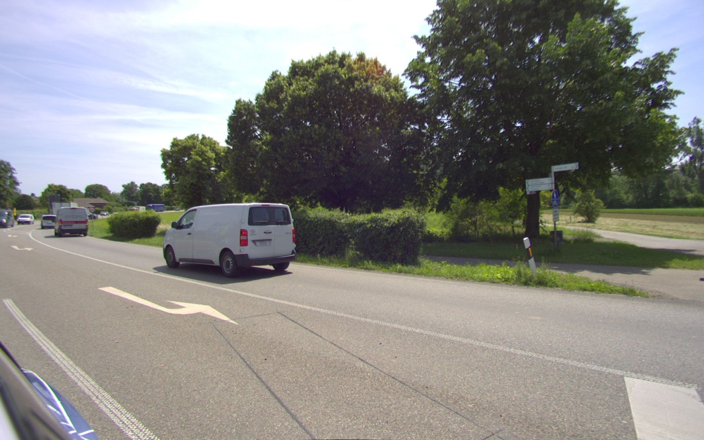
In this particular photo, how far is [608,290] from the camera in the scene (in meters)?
7.13

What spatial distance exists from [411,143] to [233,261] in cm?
1137

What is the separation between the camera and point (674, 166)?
1697 cm

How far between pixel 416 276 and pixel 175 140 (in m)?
30.6

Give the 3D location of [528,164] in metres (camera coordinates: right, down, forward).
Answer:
(7.24, -2.12, 14.60)

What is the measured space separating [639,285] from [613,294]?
82 cm

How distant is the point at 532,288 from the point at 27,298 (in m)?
10.3

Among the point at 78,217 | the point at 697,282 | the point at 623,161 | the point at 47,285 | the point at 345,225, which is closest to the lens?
the point at 697,282

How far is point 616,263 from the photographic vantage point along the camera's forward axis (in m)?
10.9

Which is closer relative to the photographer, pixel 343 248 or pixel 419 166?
pixel 343 248

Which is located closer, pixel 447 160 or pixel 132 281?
pixel 132 281

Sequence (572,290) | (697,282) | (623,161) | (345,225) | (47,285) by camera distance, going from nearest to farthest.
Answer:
(572,290), (697,282), (47,285), (345,225), (623,161)

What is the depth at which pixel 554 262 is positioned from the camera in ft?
38.5

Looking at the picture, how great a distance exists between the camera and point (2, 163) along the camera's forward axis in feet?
244

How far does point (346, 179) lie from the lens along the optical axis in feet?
52.1

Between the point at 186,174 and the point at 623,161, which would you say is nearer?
the point at 623,161

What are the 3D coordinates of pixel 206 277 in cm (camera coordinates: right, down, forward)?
(-376, 153, 986)

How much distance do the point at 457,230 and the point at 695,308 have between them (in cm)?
1475

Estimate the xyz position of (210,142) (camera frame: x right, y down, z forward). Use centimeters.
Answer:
(-1258, -688, 3375)

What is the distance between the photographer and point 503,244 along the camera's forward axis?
60.7ft

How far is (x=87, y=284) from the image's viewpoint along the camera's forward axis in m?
8.81

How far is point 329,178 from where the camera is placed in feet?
55.1

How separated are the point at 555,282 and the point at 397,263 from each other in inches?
174
